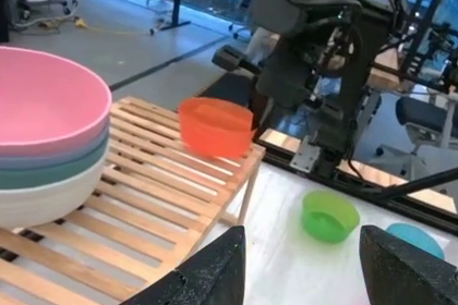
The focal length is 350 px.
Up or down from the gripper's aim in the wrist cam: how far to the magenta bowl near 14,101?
up by 0.5 in

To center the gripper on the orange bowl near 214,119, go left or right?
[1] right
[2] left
[2] left

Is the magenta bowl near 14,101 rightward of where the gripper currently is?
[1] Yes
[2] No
[2] No

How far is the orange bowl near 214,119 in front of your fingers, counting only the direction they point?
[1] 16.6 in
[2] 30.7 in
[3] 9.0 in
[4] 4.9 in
[1] 16.6 in

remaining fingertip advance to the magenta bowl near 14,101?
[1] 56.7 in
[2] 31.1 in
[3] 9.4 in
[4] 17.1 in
[3] 9.4 in

